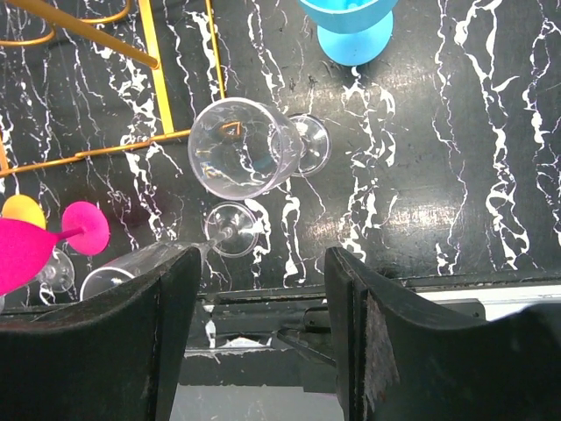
The estimated depth of point (266,326) from the camera is 434 mm.
The depth of point (67,280) is 488 mm.
Seen from the camera, point (211,395) lies at a depth of 472 mm.
Of the two, point (266,60) and point (379,378), the farther is point (266,60).
Point (174,289) is at a depth of 108 mm.
Going straight from point (211,395) to point (174,289) covers 433 mm.
From the look of it, point (133,217) is 444 mm from the camera.
